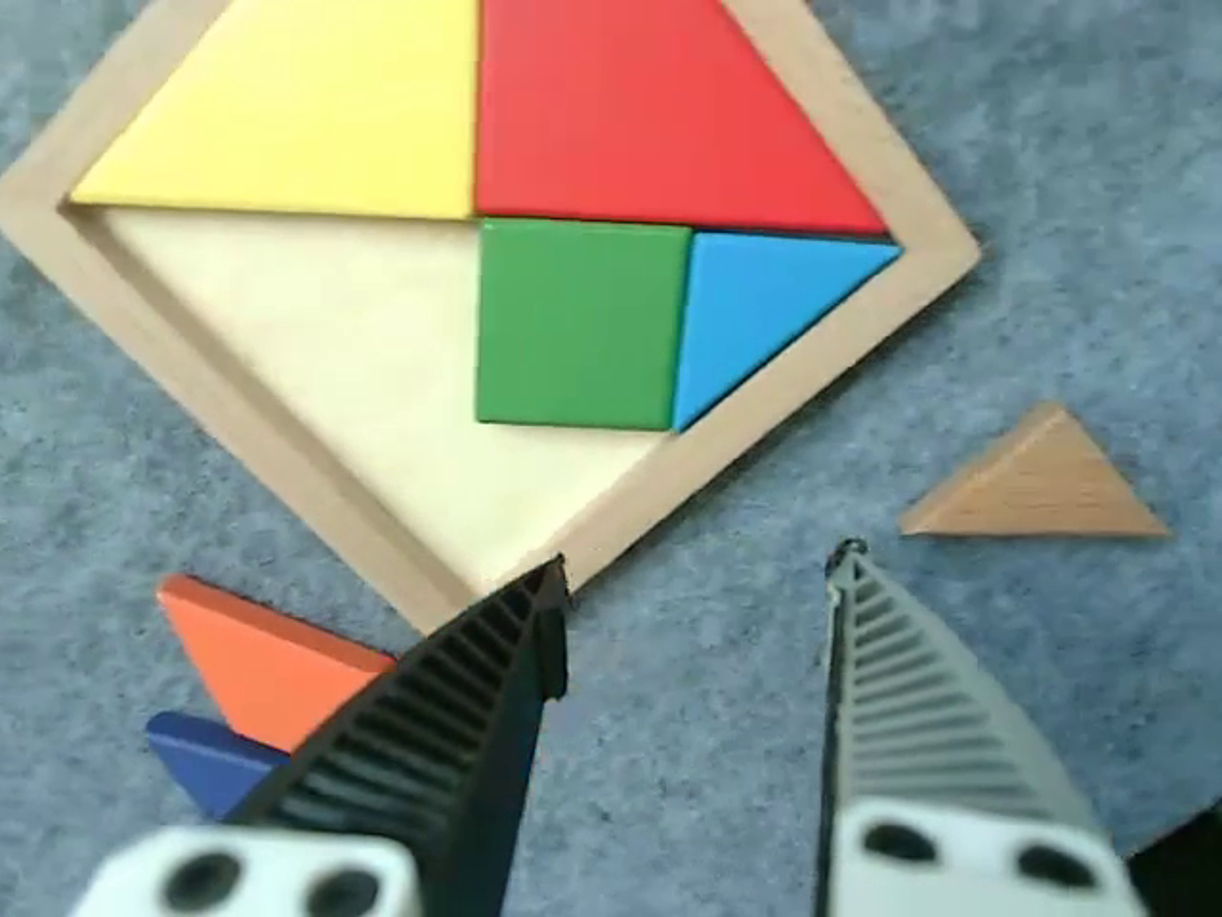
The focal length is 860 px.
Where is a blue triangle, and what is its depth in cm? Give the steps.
Position in the image: (757, 287)
Opposite edges: (701, 233), (789, 341)
Size in pixels = √((789 - 701)² + (341 - 233)²) = 139 px
True size ≈ 2.4 cm
Distance from the camera = focal length × true size / size in pixels = 860 × 2.4 / 139 = 14.8 cm
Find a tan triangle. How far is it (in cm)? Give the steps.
Position in the image: (1041, 482)
Opposite edges: (1035, 533), (1036, 405)
Size in pixels = √((1036 - 1035)² + (533 - 405)²) = 128 px
True size ≈ 2.3 cm
Distance from the camera = focal length × true size / size in pixels = 860 × 2.3 / 128 = 15.5 cm
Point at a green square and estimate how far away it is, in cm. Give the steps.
Position in the image: (579, 297)
Opposite edges: (577, 424), (586, 222)
Size in pixels = √((586 - 577)² + (424 - 222)²) = 202 px
True size ≈ 3.5 cm
Distance from the camera = focal length × true size / size in pixels = 860 × 3.5 / 202 = 14.9 cm
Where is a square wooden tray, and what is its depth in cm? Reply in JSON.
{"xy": [434, 501], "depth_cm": 16.6}
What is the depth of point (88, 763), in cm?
19.1
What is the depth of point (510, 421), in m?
0.154
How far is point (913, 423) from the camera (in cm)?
15.9
